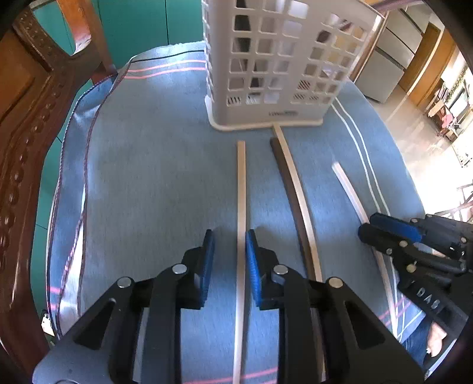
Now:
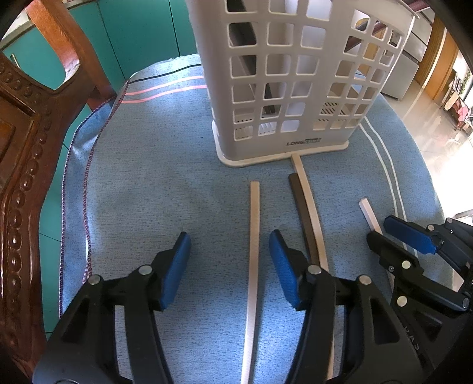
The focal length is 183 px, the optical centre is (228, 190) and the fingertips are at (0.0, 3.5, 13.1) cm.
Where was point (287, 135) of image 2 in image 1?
[269, 106]
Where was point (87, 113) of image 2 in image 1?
[90, 86]
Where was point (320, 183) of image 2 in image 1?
[297, 148]
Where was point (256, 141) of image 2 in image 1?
[244, 108]
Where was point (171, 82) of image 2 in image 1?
[170, 63]
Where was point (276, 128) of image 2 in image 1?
[260, 99]
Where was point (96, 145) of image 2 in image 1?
[101, 109]
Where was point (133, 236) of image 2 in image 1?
[131, 183]
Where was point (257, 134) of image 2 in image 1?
[245, 102]
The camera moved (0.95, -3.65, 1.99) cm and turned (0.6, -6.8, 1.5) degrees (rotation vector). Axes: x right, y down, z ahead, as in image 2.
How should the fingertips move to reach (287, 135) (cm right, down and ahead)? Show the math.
Match in image 1: (269, 106)
Lens distortion: too large to triangulate
Depth ≈ 12.9 cm
Right of the camera ≈ 4.5 cm
Down from the camera ≈ -4.2 cm
From the fingertips = (right, down, depth) - fingertips = (4.5, -4.2, 12.9) - (0.0, 3.5, 13.1) = (4.5, -7.7, -0.2) cm
Between the fingers? no
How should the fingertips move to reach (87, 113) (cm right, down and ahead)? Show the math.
Match in image 1: (90, 86)
Lens distortion: too large to triangulate
Depth ≈ 15.6 cm
Right of the camera ≈ -17.1 cm
Down from the camera ≈ -9.3 cm
From the fingertips = (right, down, depth) - fingertips = (-17.1, -9.3, 15.6) - (0.0, 3.5, 13.1) = (-17.1, -12.8, 2.5) cm
Between the fingers? no
